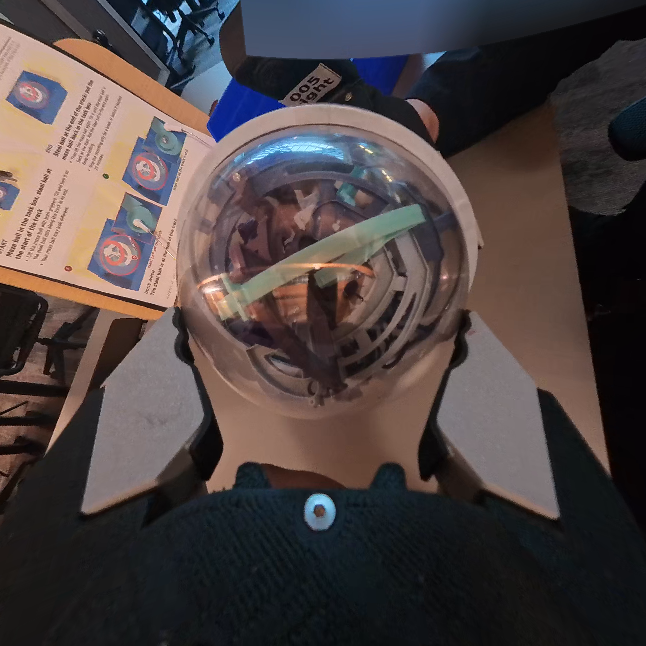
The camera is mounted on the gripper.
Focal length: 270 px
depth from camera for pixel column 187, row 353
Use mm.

101

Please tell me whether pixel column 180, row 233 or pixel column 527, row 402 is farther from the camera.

pixel column 180, row 233

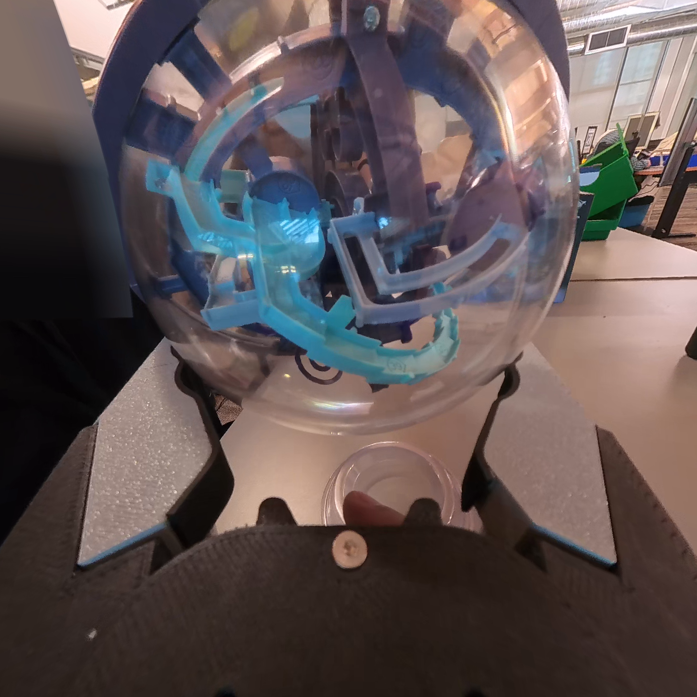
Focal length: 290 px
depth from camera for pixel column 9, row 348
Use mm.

244

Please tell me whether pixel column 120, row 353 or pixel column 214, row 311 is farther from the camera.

pixel column 120, row 353

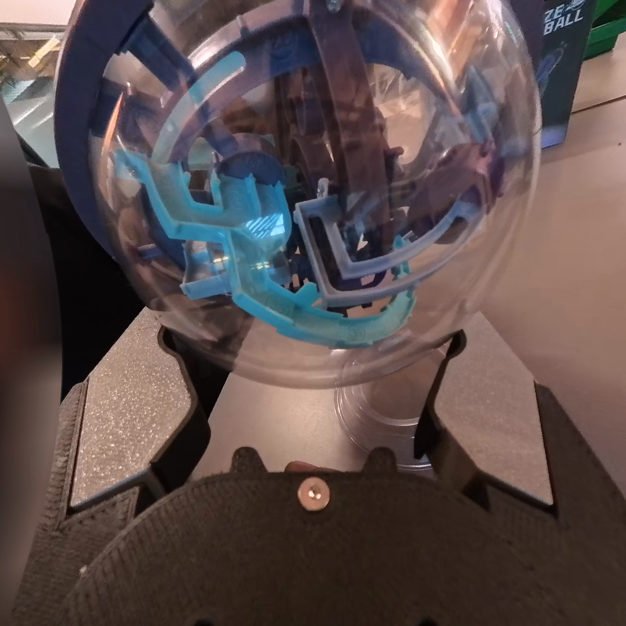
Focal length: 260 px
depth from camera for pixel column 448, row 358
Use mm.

91

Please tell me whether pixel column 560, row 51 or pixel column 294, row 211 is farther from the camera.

pixel column 560, row 51

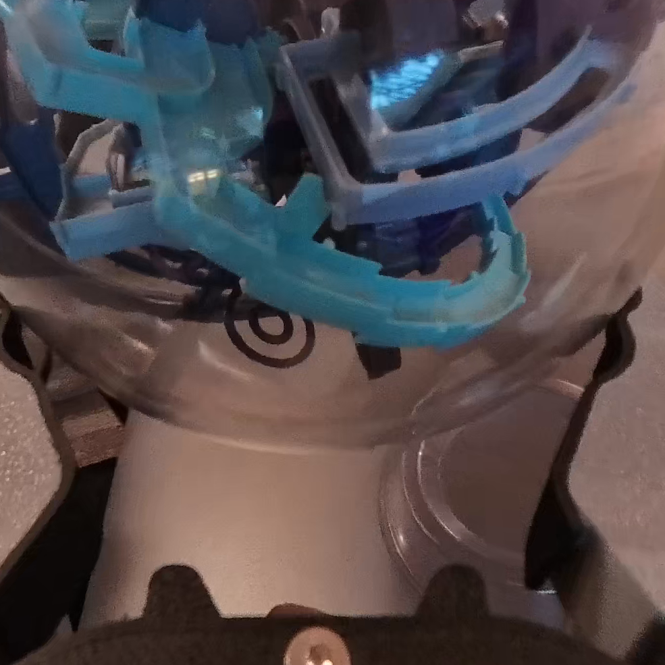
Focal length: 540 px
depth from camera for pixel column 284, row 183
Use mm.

75

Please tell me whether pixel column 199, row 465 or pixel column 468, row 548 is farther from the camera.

pixel column 199, row 465

